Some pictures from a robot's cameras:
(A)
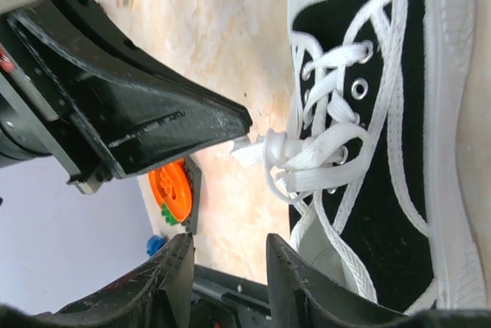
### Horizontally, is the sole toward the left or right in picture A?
Right

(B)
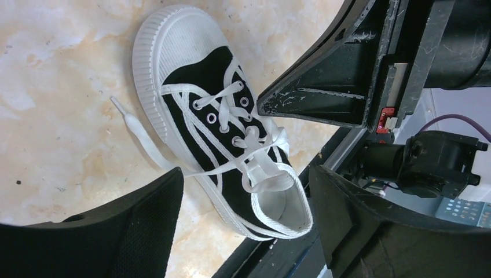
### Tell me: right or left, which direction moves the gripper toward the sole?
Left

